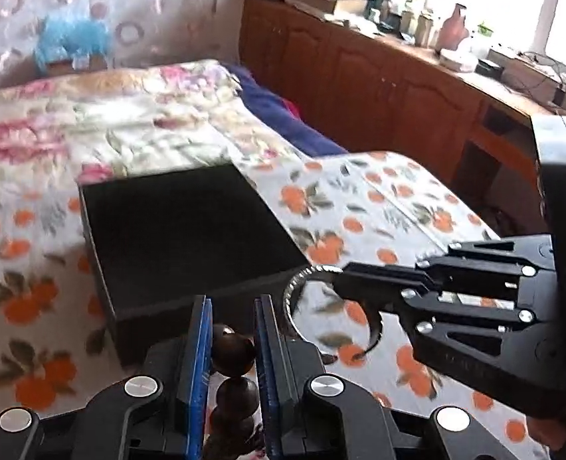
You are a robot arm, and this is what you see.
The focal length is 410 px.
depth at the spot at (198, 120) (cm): 115.3
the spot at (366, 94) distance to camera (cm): 161.4
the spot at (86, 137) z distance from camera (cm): 97.0
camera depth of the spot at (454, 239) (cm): 41.6
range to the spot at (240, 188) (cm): 32.2
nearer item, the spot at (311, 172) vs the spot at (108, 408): spot at (108, 408)
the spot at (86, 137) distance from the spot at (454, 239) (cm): 92.8
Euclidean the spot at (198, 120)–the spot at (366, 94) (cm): 79.2
